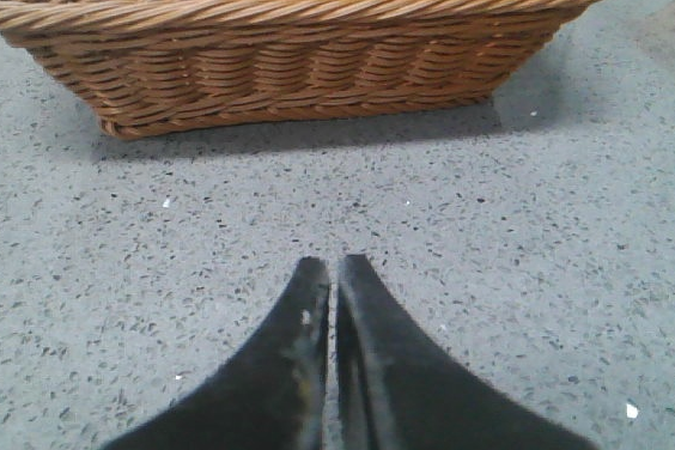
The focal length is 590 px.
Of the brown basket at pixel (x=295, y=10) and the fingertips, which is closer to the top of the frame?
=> the brown basket at pixel (x=295, y=10)
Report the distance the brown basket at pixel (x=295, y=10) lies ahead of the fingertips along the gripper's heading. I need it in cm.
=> 10.0 cm
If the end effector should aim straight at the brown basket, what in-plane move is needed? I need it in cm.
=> left 1.0 cm; up 5.0 cm
